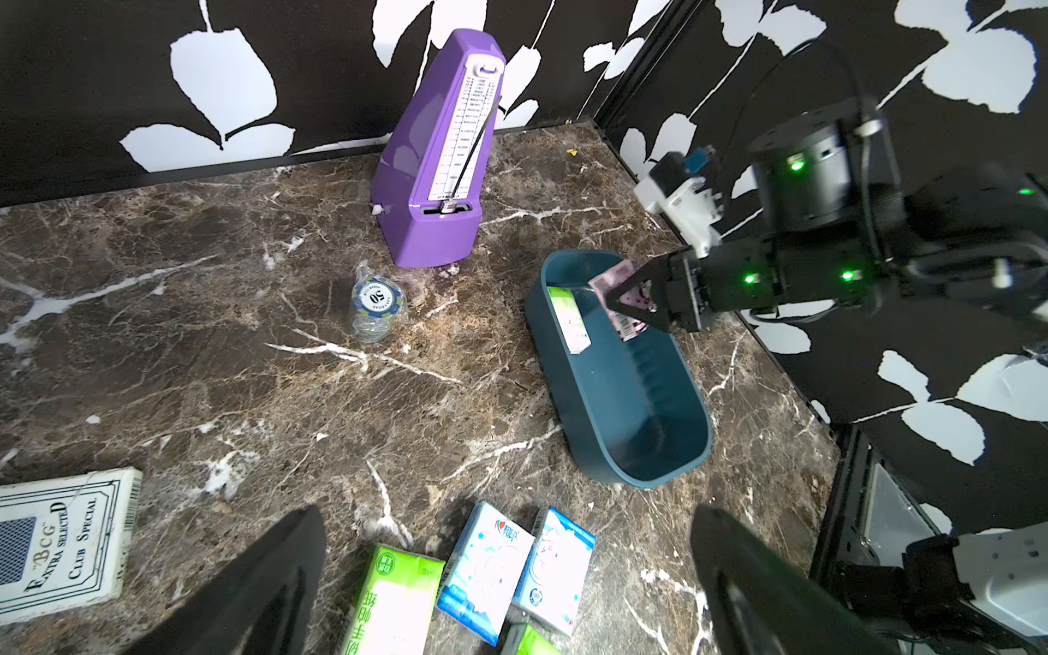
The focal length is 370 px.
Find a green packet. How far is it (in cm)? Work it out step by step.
Pixel: (398, 592)
Edge pixels: (357, 598), (430, 619)
Size in the image = sqrt((430 - 357)^2 + (619 - 598)^2) = 76 px
Actual size ≈ 5.1 cm
Distance from the camera = focal length * actual size / size in the image = 370 * 5.1 / 76 = 24.8 cm
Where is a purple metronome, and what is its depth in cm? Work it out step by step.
Pixel: (427, 180)
Edge pixels: (389, 140), (487, 156)
Size in the image = sqrt((487 - 389)^2 + (156 - 140)^2) = 99 px
Actual size ≈ 9.8 cm
Distance from the camera = focal length * actual size / size in the image = 370 * 9.8 / 99 = 36.6 cm
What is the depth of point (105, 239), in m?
0.289
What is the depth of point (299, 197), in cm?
37.9
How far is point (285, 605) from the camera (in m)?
0.081
